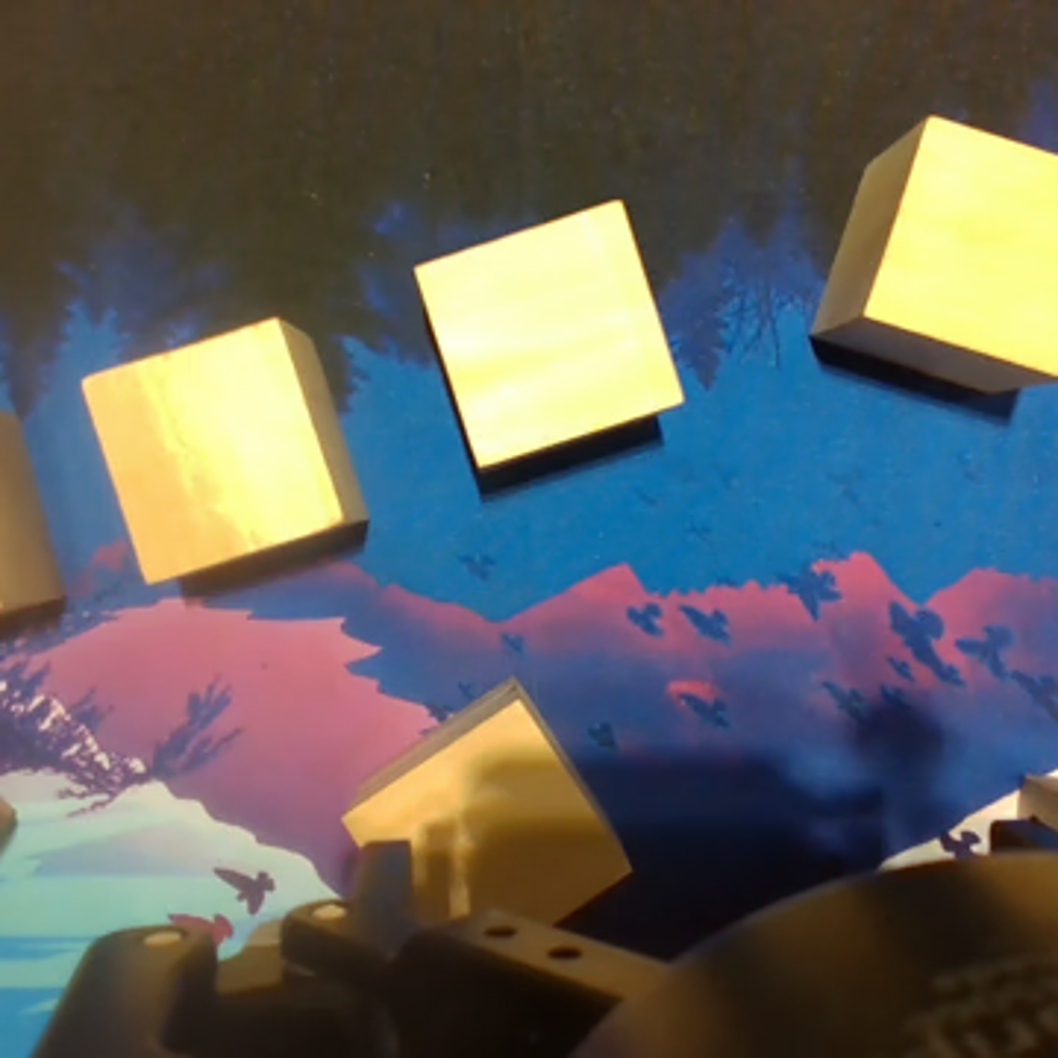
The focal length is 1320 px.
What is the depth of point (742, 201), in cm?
42.2
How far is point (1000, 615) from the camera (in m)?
0.424
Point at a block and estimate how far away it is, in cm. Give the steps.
Position in the image: (542, 304)
Edge pixels: (444, 369), (653, 301)
Apparent size = √((653 - 444)² + (369 - 301)²) = 220 px
True size ≈ 6.1 cm
Depth = focal length · true size / apparent size = 1320 · 6.1 / 220 = 36.6 cm
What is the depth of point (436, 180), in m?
0.423
